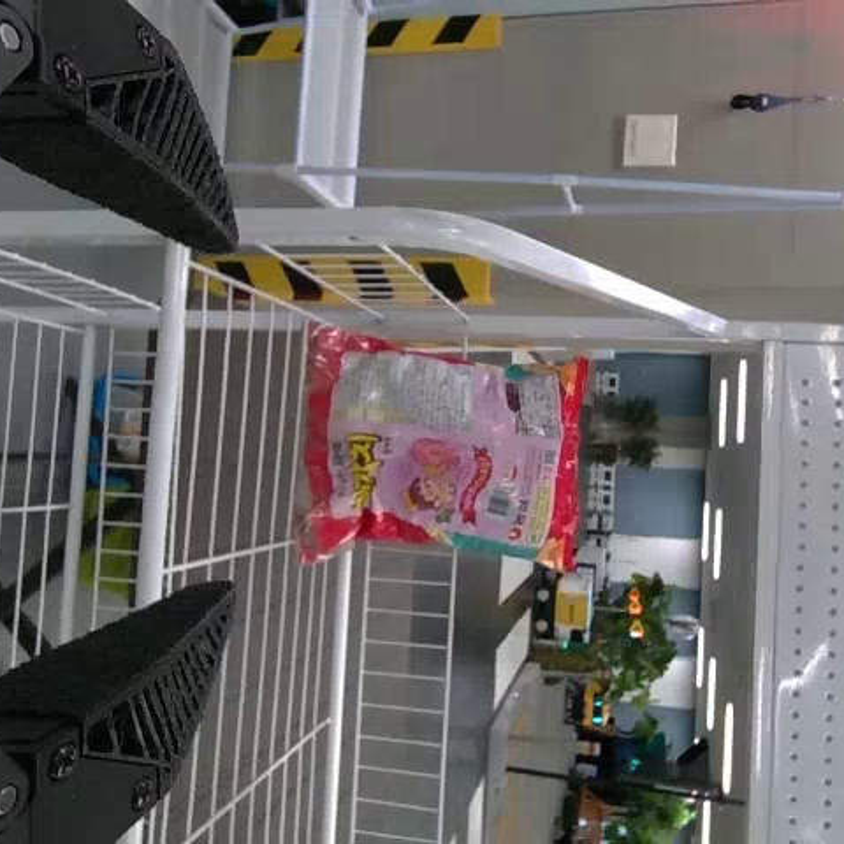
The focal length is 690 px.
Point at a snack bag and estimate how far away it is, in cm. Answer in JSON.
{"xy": [428, 447], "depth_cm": 50.0}
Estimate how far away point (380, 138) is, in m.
1.742
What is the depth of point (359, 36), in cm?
164.8
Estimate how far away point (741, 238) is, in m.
1.544
